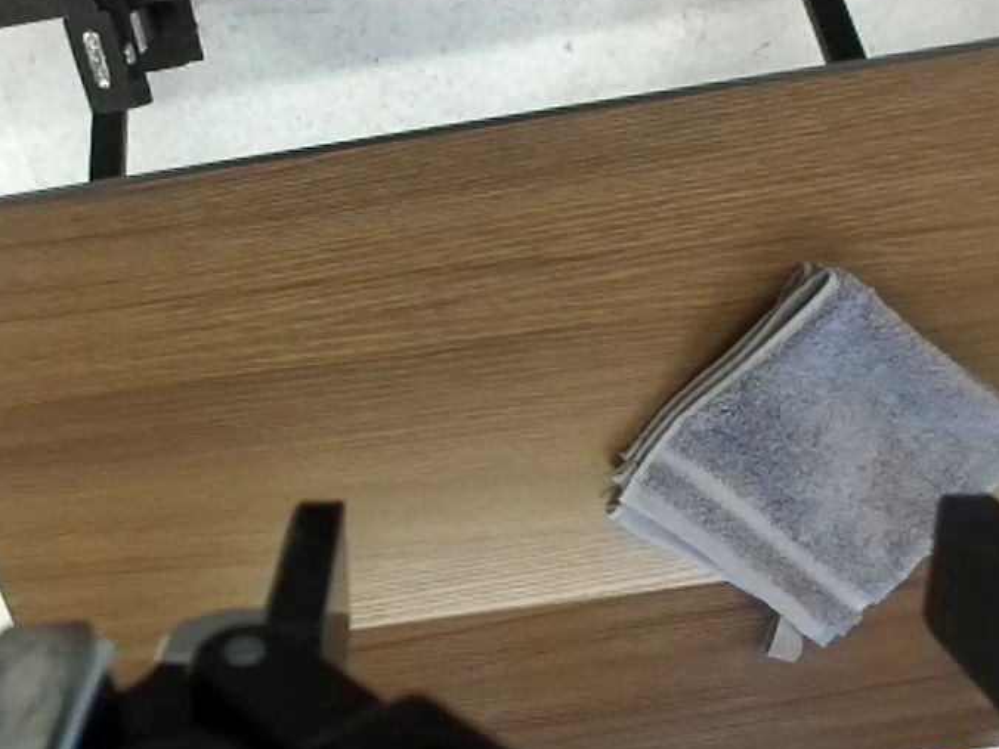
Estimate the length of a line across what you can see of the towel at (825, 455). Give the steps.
Physical span ~ 17.2 cm
Edges: (709, 572), (934, 347)
Span in the image = sqrt((934 - 709)**2 + (572 - 347)**2) = 318 px
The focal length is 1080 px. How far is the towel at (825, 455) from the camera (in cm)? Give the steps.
Distance from the camera = focal length * physical span / span in the image = 1080 * 17.2 / 318 = 58.4 cm
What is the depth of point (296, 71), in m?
1.258
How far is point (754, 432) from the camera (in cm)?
58.6
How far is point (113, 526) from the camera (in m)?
0.618
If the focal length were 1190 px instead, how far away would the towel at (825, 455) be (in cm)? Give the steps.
Distance from the camera = focal length * physical span / span in the image = 1190 * 17.2 / 318 = 64.4 cm
